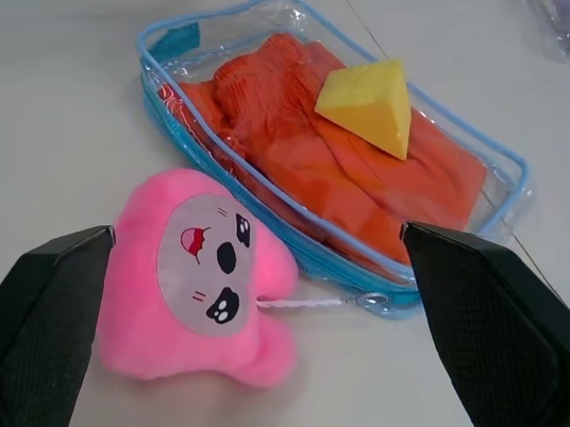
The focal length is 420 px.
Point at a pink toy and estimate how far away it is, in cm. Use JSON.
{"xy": [204, 279], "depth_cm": 16.2}
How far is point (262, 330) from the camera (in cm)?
18.0
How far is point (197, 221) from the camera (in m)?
0.17
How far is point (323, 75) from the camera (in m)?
0.30
